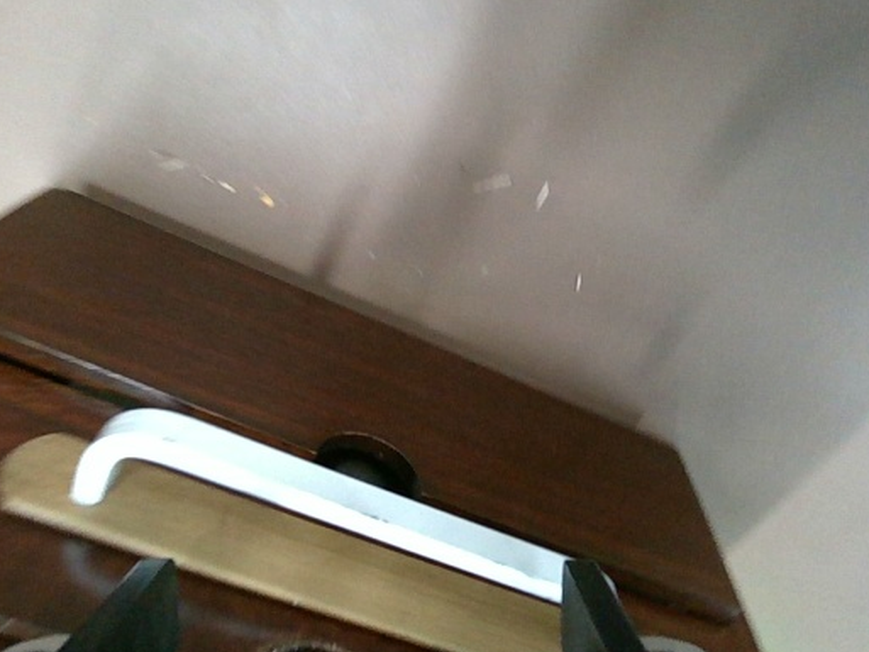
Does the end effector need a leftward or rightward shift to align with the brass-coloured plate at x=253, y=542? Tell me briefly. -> left
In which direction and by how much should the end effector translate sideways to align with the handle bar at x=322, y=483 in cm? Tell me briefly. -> 1.4 cm to the left, approximately.
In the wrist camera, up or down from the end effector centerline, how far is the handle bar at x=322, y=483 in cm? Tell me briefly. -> Estimate: 1.8 cm up.
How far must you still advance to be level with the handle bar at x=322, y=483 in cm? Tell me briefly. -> Something like 1.8 cm.
